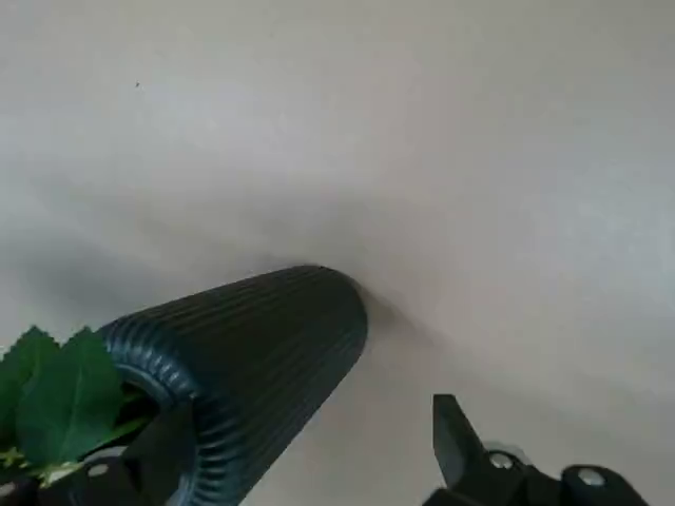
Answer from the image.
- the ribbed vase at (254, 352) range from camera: 7 in
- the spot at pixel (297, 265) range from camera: 13 in
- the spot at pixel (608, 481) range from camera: 3 in
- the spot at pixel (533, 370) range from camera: 12 in
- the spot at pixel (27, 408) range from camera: 5 in
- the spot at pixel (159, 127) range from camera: 14 in
